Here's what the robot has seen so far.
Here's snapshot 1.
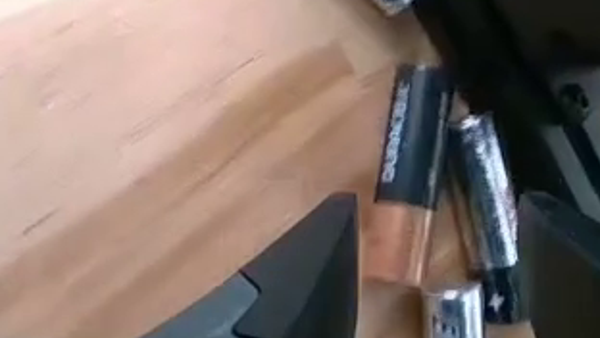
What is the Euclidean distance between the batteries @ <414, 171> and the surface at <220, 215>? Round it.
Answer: 4 centimetres
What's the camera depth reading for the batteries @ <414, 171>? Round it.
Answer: 14 centimetres
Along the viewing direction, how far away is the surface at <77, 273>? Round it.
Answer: 12 centimetres
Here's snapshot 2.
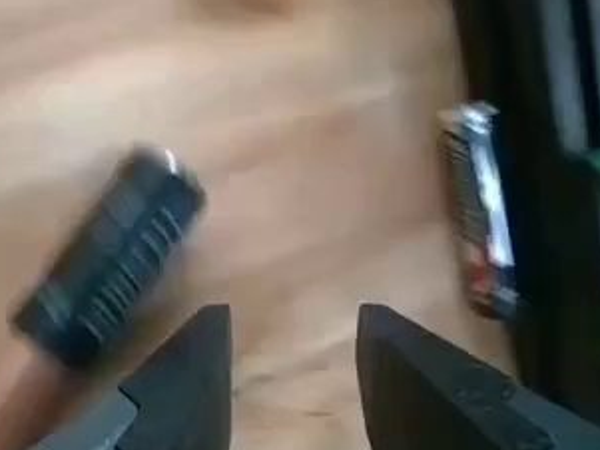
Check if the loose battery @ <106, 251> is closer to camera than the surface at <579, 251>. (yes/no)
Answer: yes
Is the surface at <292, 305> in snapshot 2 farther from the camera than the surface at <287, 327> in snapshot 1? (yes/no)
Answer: yes
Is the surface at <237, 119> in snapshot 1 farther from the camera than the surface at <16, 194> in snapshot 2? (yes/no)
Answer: yes
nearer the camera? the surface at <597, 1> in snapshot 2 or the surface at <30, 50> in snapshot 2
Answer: the surface at <30, 50> in snapshot 2
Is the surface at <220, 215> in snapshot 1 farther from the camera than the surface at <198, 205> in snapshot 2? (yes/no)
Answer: yes
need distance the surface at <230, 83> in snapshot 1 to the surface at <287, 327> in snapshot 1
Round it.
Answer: 8 centimetres
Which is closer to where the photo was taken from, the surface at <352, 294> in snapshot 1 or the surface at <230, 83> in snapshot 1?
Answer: the surface at <352, 294> in snapshot 1
